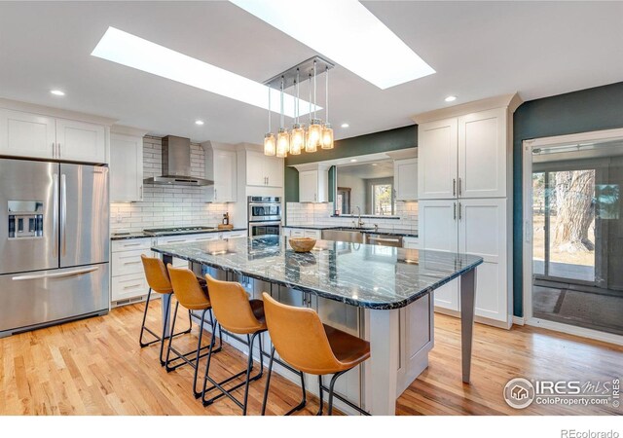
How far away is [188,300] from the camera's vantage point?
2.19 m

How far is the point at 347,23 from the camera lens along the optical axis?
2.23 metres

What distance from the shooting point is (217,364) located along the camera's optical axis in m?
2.52

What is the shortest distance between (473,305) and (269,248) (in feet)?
5.47

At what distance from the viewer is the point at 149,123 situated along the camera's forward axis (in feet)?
13.3

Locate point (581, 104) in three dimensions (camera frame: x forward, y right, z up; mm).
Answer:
(2992, 2618, 1109)

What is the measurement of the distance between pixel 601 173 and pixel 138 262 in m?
5.34

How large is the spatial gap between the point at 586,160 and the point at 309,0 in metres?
3.06

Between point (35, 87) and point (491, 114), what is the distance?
438 cm

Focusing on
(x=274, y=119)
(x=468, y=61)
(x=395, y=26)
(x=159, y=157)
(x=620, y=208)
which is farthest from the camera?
(x=159, y=157)

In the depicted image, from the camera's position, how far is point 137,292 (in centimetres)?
413

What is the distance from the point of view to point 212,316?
272cm

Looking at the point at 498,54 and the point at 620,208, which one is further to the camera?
the point at 620,208

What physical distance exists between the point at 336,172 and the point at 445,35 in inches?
152

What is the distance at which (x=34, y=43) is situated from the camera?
2.10m

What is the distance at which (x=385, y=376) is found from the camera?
1.35 meters

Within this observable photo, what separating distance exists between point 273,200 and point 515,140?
391cm

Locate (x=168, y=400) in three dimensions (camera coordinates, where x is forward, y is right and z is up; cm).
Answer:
(205, -95, -121)

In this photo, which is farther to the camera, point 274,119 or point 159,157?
point 159,157

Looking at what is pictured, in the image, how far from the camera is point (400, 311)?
2012 mm

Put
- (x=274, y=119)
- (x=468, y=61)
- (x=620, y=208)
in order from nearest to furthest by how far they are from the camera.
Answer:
1. (x=468, y=61)
2. (x=620, y=208)
3. (x=274, y=119)

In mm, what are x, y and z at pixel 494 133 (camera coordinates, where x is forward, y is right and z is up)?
(3186, 1883, 879)
